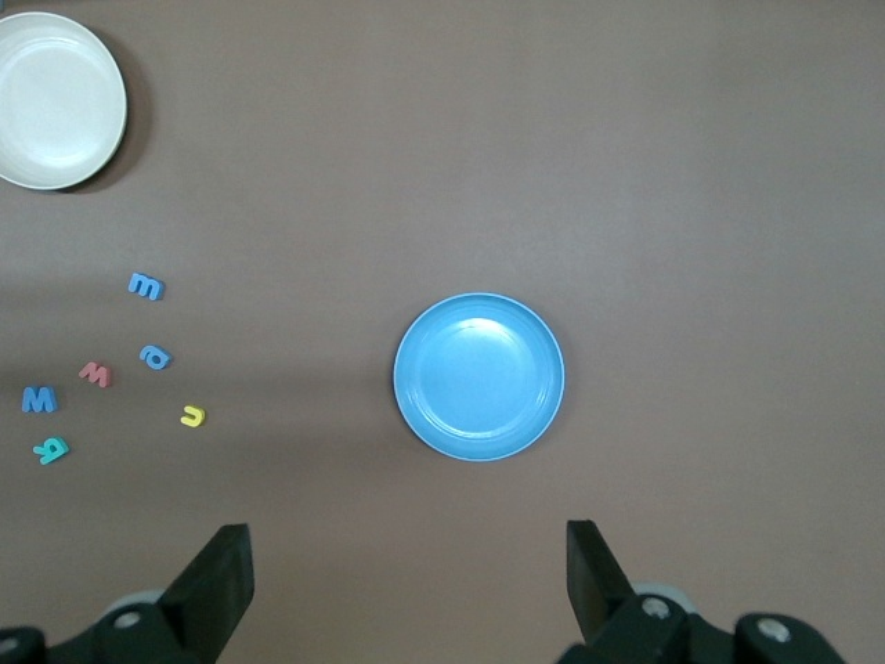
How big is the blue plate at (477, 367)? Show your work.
Real size ≈ 19.6 cm
Opposite edges: (394, 377), (563, 377)
Apparent size = 563 - 394 = 169 px
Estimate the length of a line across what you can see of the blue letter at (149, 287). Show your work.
Real size ≈ 4.2 cm
Opposite edges: (130, 281), (163, 292)
Apparent size = sqrt((163 - 130)^2 + (292 - 281)^2) = 35 px
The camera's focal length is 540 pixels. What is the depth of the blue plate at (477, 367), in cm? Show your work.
Distance from the camera = focal length * real size / apparent size = 540 * 19.6 / 169 = 62.6 cm
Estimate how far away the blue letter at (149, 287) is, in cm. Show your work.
Distance from the camera = focal length * real size / apparent size = 540 * 4.2 / 35 = 64.8 cm
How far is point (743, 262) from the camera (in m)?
0.624
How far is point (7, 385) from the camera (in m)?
0.659
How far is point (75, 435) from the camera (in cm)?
66.1
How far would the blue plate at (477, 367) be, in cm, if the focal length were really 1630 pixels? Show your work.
Distance from the camera = focal length * real size / apparent size = 1630 * 19.6 / 169 = 189.0 cm
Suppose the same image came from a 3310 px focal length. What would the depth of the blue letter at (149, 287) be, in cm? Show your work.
Distance from the camera = focal length * real size / apparent size = 3310 * 4.2 / 35 = 397.2 cm
